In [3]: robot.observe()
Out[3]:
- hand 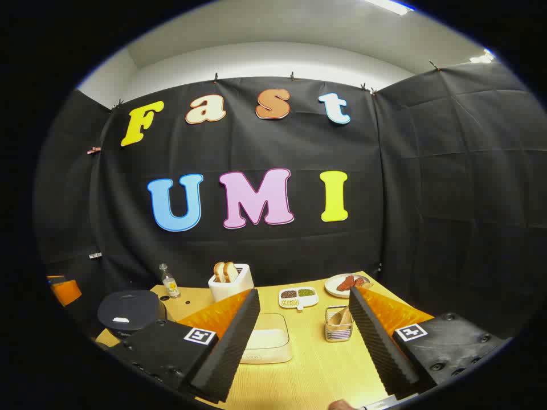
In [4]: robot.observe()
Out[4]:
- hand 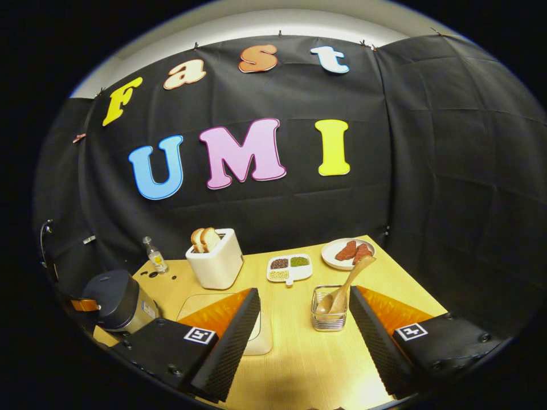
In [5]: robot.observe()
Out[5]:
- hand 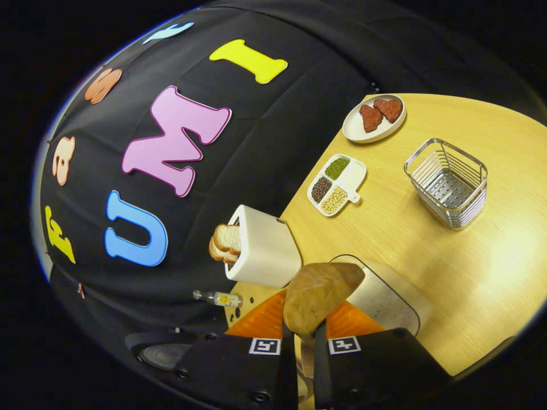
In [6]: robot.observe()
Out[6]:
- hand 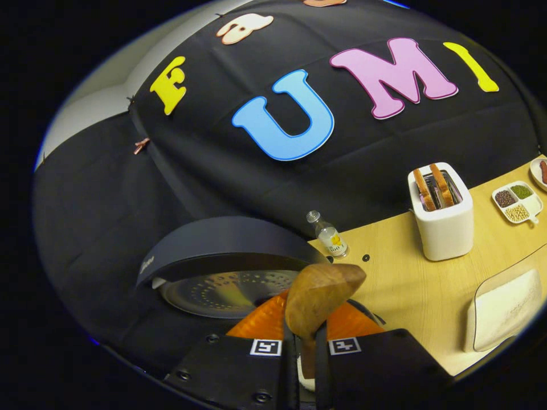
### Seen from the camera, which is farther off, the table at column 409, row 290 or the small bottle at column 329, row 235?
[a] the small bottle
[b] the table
[a] the small bottle

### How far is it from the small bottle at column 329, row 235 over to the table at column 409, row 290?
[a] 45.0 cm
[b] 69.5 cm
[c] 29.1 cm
[c] 29.1 cm

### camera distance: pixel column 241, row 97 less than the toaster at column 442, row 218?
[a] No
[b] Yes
[a] No

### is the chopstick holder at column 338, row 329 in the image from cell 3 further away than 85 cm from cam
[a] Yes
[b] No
[b] No

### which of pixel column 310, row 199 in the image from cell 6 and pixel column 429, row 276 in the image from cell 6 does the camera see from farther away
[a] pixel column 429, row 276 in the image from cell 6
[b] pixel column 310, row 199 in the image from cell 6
[b] pixel column 310, row 199 in the image from cell 6

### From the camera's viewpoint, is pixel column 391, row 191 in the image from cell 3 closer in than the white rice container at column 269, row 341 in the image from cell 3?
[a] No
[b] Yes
[a] No

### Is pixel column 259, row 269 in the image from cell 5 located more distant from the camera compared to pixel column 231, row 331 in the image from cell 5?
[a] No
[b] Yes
[b] Yes

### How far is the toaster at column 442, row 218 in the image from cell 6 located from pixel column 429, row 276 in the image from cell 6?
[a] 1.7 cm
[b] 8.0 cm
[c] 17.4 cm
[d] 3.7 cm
[c] 17.4 cm

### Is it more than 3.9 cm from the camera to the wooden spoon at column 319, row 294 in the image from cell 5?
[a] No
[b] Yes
[b] Yes

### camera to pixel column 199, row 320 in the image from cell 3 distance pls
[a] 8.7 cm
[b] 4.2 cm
[a] 8.7 cm

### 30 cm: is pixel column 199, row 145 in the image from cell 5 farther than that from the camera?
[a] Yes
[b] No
[a] Yes

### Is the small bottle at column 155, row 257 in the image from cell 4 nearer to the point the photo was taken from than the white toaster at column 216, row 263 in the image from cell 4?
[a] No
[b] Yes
[a] No

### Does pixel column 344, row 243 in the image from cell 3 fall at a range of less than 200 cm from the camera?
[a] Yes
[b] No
[a] Yes

